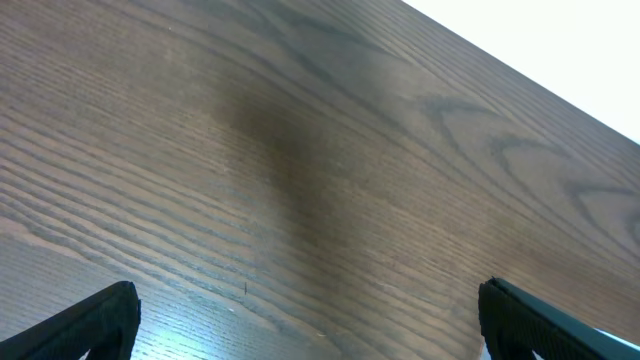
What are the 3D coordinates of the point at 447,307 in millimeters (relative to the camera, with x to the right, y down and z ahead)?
(122, 124, 315)

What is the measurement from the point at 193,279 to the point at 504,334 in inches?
9.45

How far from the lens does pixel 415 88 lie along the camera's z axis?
340 mm

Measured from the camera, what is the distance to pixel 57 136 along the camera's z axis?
0.249 m

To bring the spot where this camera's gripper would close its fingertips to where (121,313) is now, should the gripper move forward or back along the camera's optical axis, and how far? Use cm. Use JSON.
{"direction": "back", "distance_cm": 1.8}

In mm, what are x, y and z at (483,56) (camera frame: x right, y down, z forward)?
(185, -143, 370)

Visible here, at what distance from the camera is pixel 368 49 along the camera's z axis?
13.04 inches

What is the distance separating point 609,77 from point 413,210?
0.256m

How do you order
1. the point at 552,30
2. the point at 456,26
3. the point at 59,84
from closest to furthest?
the point at 59,84 < the point at 552,30 < the point at 456,26

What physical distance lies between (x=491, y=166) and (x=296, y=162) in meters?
0.215

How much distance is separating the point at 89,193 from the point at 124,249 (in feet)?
0.168

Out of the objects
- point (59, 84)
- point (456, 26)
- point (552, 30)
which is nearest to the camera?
point (59, 84)

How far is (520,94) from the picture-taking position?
377 millimetres

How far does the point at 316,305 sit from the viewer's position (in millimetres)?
283

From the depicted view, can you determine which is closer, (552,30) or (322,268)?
(322,268)

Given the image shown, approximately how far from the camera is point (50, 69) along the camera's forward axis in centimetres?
25.4

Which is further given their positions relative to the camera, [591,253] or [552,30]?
[591,253]

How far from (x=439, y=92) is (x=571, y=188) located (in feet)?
0.654

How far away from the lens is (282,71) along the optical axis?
0.998 ft

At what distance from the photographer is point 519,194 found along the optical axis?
35.7cm

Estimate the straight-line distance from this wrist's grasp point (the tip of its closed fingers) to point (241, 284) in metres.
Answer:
0.194

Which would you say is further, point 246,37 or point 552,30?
point 552,30

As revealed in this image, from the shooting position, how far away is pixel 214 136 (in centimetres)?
28.0

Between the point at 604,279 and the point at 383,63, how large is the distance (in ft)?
1.166

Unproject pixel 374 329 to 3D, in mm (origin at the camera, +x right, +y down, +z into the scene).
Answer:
(47, 135, 294)

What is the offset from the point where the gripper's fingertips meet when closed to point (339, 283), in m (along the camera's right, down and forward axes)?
(0.016, 0.058, 0.196)

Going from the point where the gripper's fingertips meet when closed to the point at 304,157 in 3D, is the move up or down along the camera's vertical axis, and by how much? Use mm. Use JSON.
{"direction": "up", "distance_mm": 55}
